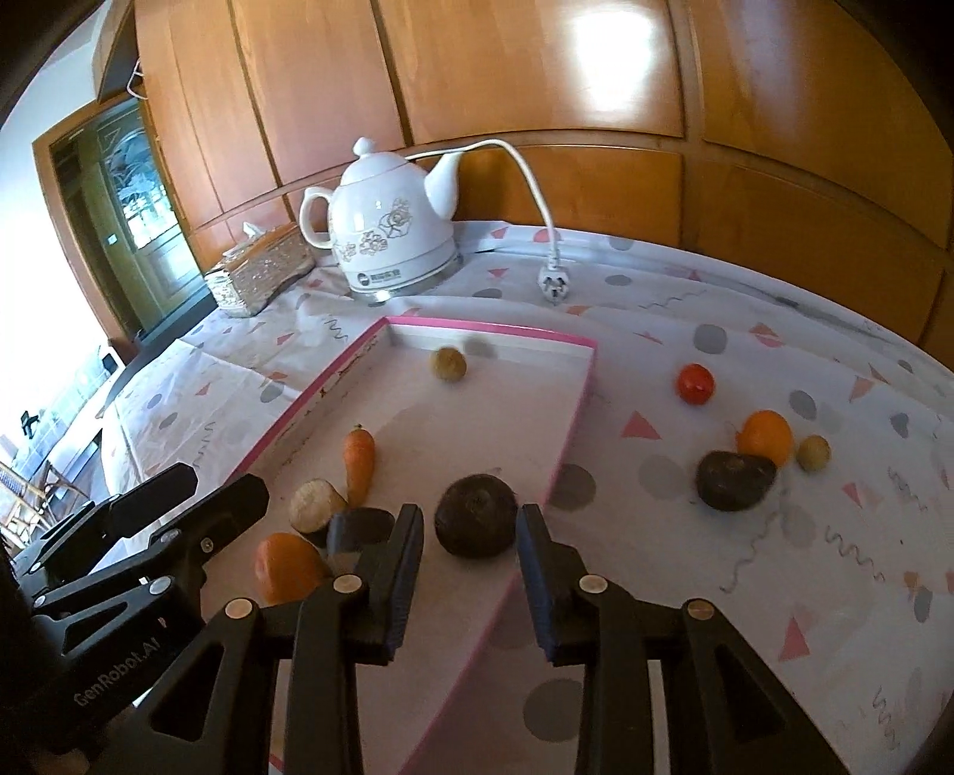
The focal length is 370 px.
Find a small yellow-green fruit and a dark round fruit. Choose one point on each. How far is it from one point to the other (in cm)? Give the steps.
Small yellow-green fruit: pixel (449, 364), depth ≈ 26.6 cm
Dark round fruit: pixel (476, 516), depth ≈ 16.7 cm
Gap in the image plane ≈ 8.6 cm
Depth gap = 26.6 - 16.7 = 9.9 cm
Distance = √(gap in the image plane² + depth gap²) = √(8.6² + 9.9²) = 13.1 cm
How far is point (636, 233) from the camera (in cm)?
36.9
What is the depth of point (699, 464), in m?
0.179
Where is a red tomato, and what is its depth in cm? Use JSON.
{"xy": [694, 382], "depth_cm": 21.4}
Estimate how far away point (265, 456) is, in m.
0.227
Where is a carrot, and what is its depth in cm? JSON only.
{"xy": [359, 462], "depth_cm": 21.5}
